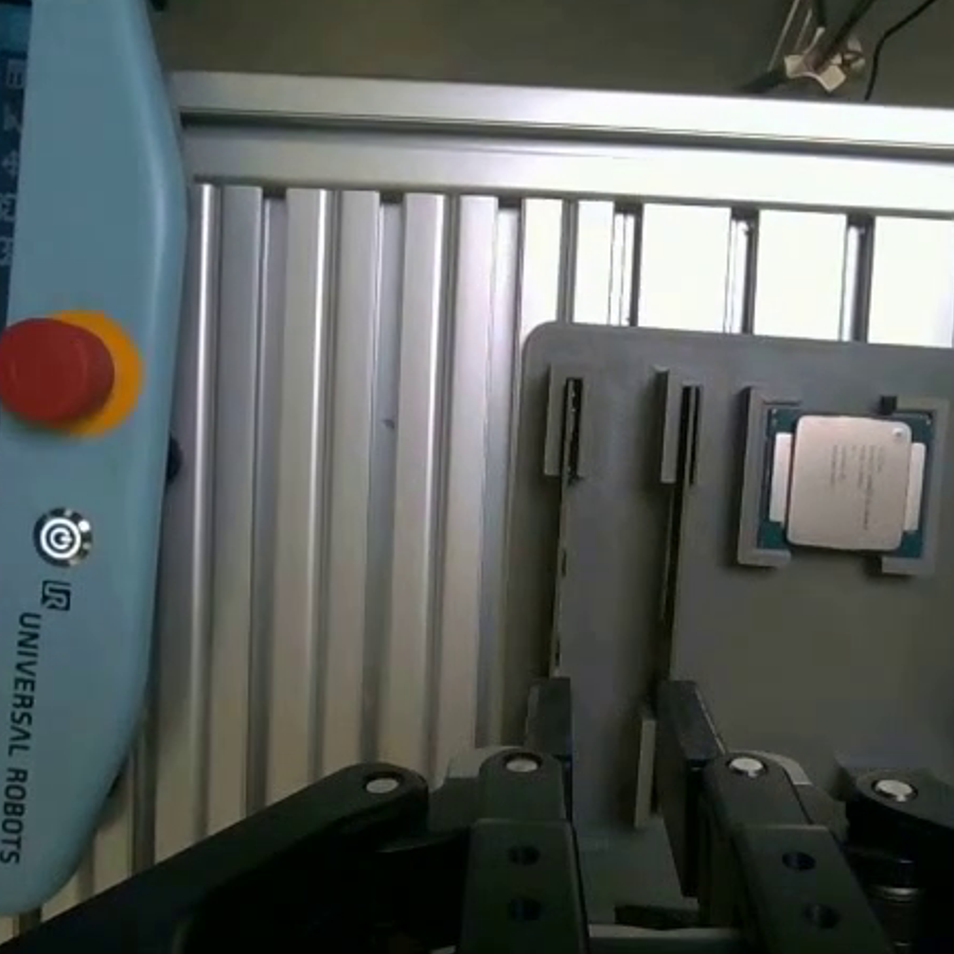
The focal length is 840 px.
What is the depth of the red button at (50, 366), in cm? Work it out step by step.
True size ≈ 2.9 cm
Edge pixels: (50, 319), (50, 425)
Apparent size = 425 - 319 = 106 px
Distance from the camera = focal length × true size / apparent size = 840 × 2.9 / 106 = 23.0 cm
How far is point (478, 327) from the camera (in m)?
0.287
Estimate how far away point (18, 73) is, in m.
0.241
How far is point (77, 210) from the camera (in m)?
0.241
